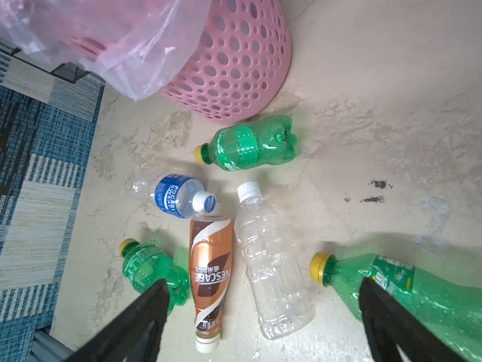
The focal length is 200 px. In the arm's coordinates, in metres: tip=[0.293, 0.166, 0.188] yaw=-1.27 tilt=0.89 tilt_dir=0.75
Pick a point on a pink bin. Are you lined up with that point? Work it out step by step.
Pink bin: pixel (237, 62)
Going straight down, the gripper lands at: (324, 268)
Error right in the image ≈ -0.062 m
Error up in the image ≈ 0.212 m
Image right, in the arm's axes = (cos(yaw), sin(yaw)) = (cos(-1.27), sin(-1.27)) = (0.296, -0.955)
Image up, in the arm's axes = (-sin(yaw), cos(yaw)) = (0.955, 0.296)
Move = error right × image right + error up × image up = -0.062 × (0.296, -0.955) + 0.212 × (0.955, 0.296) = (0.184, 0.122) m
New position = tip + move = (0.293, 0.166) + (0.184, 0.122) = (0.477, 0.288) m
Distance to move = √(0.184² + 0.122²) = 0.221 m
Lined up (within 0.02 m)? 0.221 ≥ 0.02, so no
